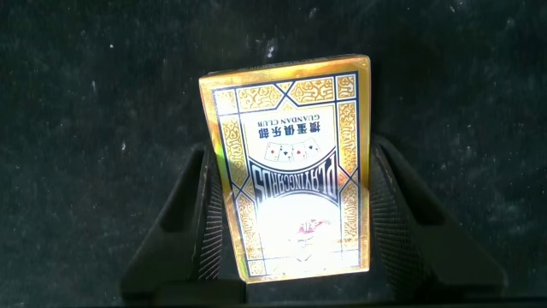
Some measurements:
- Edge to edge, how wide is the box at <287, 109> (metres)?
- Best guess: 0.062 m.
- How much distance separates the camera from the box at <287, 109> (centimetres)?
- I'd estimate 10.6 cm.
